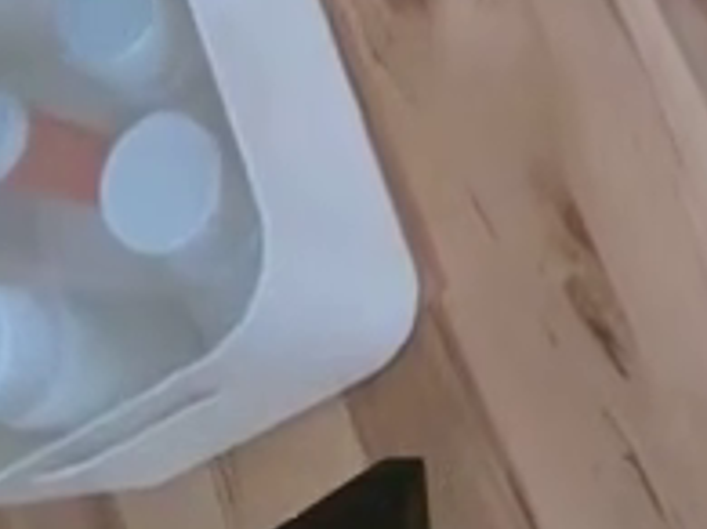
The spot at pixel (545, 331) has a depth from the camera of 0.320 m.
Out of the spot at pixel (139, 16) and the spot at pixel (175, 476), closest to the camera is the spot at pixel (139, 16).
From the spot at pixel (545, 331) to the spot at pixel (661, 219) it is 0.044 m.
